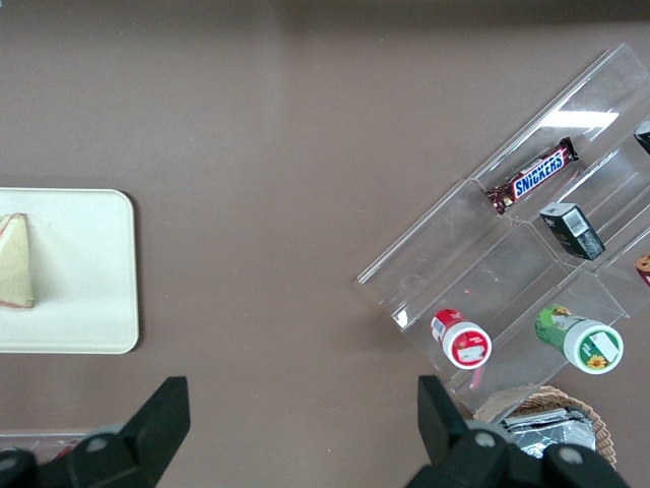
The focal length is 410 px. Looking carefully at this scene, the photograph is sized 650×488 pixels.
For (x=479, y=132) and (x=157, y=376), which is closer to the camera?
(x=479, y=132)

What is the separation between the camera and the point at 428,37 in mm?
580

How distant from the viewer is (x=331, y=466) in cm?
66.1

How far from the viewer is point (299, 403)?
2.118 ft

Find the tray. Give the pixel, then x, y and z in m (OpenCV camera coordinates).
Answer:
(81, 276), at (-0.383, 0.054, 0.623)

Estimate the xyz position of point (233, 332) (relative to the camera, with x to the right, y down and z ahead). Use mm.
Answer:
(-154, 144, 632)

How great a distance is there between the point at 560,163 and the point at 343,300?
36.4 cm

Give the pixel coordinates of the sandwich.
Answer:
(16, 260)

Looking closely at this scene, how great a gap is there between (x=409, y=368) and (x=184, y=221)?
1.371 feet

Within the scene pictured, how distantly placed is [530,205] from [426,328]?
238mm

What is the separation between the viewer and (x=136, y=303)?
0.625 m

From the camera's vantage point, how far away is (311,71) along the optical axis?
1.919 feet

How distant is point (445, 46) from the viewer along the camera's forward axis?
0.582 meters

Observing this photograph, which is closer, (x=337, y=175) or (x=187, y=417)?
(x=187, y=417)

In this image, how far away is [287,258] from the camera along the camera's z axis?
0.618 m

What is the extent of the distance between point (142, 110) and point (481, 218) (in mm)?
529

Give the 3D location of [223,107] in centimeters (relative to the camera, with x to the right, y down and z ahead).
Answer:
(-15.7, -19.6, 59.3)

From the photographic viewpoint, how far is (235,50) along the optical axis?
582 mm
